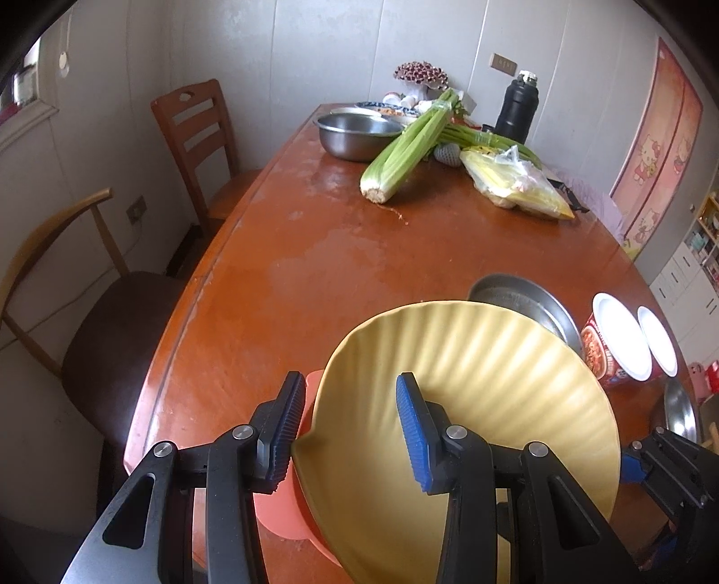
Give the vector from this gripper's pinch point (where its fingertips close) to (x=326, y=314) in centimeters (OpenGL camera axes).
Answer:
(-2.3, 2.9, -9.5)

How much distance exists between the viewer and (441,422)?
8.5 cm

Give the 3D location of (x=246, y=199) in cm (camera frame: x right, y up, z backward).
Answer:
(-14.6, 14.5, -33.2)

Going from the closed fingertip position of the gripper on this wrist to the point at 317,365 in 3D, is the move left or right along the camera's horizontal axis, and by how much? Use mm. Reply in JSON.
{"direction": "left", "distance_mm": 27}

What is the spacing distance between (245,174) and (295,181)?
892mm

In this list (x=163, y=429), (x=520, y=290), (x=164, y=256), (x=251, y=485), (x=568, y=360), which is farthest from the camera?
(x=164, y=256)

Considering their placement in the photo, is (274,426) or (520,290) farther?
(520,290)

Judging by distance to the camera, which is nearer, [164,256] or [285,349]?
[285,349]

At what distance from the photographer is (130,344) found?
0.479 metres

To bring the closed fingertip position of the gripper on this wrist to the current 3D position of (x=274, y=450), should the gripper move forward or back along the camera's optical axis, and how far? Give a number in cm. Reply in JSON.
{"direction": "back", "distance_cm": 5.9}

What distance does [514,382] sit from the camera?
12.6 cm

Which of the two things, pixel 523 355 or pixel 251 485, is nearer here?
pixel 251 485

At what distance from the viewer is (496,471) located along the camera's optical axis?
2.46 inches

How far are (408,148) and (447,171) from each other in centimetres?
17.4

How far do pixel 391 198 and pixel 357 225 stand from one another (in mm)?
90

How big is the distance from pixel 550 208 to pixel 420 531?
0.509m

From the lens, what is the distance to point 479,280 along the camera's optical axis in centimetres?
24.0

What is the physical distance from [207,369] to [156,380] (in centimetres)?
4.7

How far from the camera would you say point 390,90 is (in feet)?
2.750

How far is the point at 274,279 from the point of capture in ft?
0.804

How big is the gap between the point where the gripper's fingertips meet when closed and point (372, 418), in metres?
0.021

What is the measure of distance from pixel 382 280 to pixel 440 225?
0.137 metres

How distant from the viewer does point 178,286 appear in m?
0.597

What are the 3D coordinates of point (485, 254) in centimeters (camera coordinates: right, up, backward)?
(15.9, 6.5, -30.7)

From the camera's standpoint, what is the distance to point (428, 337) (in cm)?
13.9

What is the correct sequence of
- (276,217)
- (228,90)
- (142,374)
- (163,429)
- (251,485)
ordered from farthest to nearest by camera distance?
(228,90) > (142,374) > (276,217) > (163,429) > (251,485)

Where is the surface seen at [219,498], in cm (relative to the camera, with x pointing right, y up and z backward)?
(-3.3, -4.6, -5.0)
